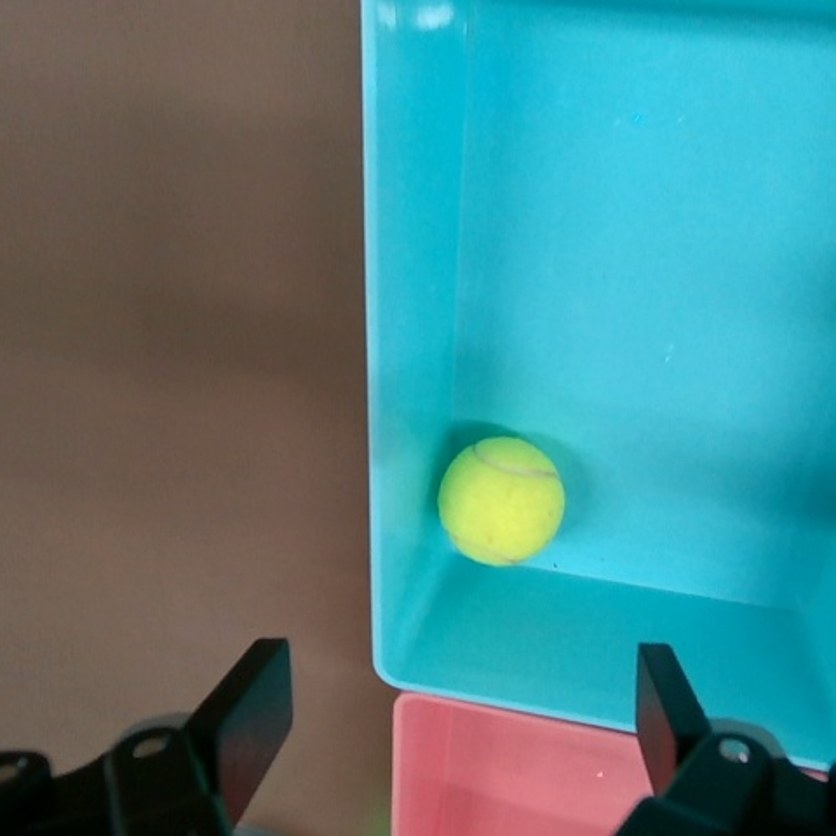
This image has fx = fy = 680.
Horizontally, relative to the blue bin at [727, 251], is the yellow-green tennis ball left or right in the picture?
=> Left.
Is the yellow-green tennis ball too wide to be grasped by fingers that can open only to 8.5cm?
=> No.
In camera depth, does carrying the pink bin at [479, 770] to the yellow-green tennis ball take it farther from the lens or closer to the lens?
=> Closer.
